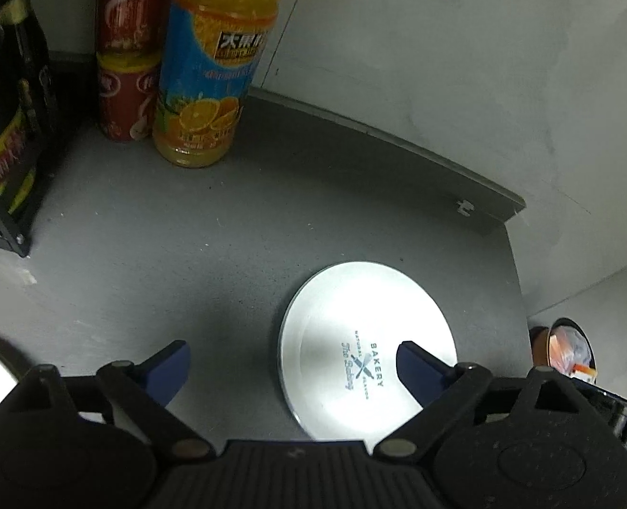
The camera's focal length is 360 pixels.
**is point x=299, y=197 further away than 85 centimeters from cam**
No

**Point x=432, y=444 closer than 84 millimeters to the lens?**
Yes

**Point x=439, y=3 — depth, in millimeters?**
It's roughly 263 millimeters from the lens.

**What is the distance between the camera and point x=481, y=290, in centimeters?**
41.8 centimeters, roughly.

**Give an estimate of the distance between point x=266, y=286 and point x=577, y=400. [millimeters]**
They're about 253 millimeters apart.

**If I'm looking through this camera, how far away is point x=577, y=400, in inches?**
About 2.7 inches.

